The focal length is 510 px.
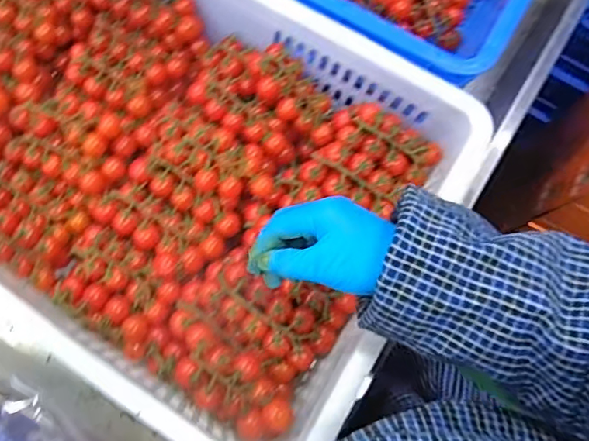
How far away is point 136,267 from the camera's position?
0.511 metres

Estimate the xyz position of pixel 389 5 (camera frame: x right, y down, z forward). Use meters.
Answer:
(0.119, -0.280, 0.667)

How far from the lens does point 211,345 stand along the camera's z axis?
46.4cm

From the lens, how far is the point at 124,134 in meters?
0.537

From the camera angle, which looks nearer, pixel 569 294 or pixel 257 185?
pixel 569 294

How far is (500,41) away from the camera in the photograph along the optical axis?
1.835 ft

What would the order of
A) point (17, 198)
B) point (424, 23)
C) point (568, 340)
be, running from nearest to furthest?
point (568, 340)
point (17, 198)
point (424, 23)

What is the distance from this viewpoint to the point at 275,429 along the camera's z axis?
0.462 m

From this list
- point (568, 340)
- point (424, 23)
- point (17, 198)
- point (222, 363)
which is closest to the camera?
point (568, 340)

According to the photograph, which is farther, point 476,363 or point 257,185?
point 257,185

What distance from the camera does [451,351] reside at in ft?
1.145

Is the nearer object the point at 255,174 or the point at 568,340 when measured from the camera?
the point at 568,340

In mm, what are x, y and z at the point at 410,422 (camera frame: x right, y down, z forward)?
(75, 136, 378)

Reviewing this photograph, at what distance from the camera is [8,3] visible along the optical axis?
20.70 inches

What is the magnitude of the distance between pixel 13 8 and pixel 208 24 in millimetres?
230

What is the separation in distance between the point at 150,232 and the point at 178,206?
4.2 cm

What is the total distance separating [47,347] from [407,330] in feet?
0.915

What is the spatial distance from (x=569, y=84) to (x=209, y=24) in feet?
3.376

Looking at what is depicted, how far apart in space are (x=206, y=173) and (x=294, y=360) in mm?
202

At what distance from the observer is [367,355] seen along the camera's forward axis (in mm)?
449

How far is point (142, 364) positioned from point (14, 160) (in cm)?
26.5

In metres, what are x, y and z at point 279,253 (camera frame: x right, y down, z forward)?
(-0.013, 0.022, 0.369)

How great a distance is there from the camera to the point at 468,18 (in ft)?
2.418
